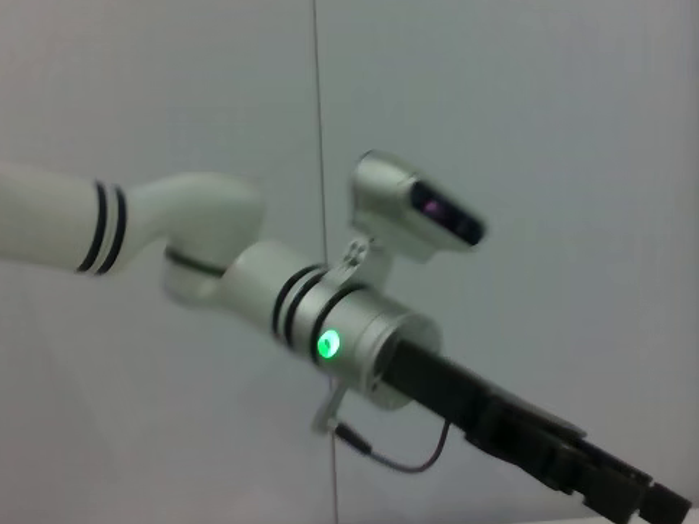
the spot at (x=657, y=95) depth estimate (centimeters): 78
depth at the spot at (x=666, y=315) (centimeters): 80
spatial distance the spot at (x=636, y=425) to the spot at (x=620, y=259) (centimeters): 16
direct distance the spot at (x=32, y=303)–the spot at (x=666, y=315) (centimeters): 55
